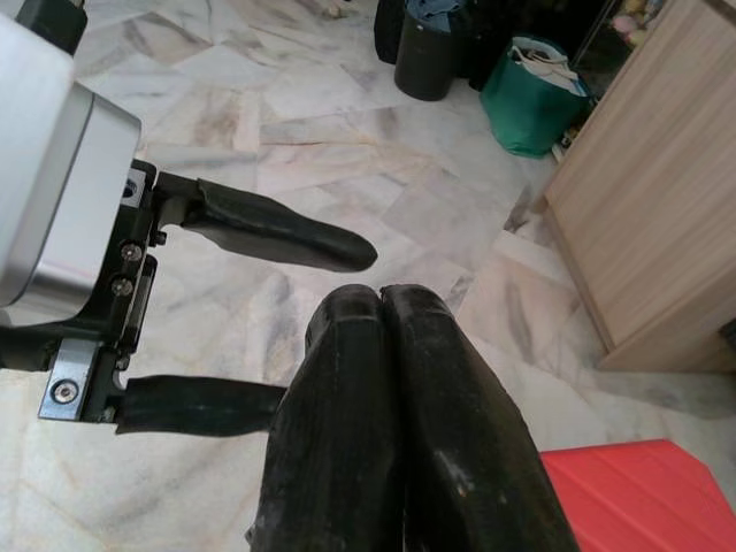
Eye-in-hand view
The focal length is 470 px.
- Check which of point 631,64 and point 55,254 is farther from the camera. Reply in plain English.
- Point 631,64, I'd say.
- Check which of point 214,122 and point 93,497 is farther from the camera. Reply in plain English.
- Point 214,122, I'd say.
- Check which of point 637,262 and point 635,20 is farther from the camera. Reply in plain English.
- Point 635,20, I'd say.
